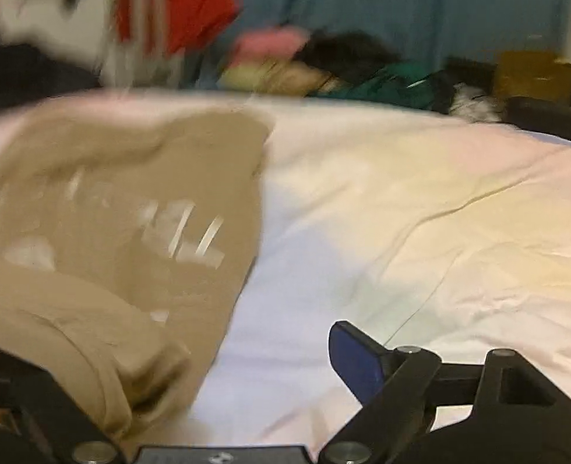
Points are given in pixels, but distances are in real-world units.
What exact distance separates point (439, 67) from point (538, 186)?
51.04 inches

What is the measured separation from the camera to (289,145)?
540mm

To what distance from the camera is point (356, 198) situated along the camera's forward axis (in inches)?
17.54

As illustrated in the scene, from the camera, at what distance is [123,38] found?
1122 millimetres

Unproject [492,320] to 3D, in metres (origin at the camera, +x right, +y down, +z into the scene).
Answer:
(0.154, 0.064, 0.290)

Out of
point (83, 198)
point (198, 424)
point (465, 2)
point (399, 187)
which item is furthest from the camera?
point (465, 2)

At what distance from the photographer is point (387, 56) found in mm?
1375

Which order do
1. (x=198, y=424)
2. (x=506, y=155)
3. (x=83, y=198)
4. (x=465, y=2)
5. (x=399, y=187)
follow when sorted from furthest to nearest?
(x=465, y=2), (x=506, y=155), (x=399, y=187), (x=83, y=198), (x=198, y=424)

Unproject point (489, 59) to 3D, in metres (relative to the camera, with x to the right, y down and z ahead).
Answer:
(0.916, -0.739, 1.644)

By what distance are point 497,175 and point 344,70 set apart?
88.9 centimetres

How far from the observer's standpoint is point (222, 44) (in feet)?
4.553

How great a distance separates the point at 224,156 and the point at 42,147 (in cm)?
20.9

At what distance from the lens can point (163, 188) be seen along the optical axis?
405 mm

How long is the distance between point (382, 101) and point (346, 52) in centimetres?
24.2

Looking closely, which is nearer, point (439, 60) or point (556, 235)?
point (556, 235)

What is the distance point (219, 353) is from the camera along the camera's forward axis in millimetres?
267

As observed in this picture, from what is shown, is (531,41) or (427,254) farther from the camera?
(531,41)

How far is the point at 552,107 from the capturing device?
1.041 metres

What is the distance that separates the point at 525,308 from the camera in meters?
0.324

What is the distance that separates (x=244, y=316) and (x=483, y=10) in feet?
5.902

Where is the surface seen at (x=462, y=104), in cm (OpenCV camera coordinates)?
(62.1, -42.9, 136.1)

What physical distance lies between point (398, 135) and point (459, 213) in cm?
17.9
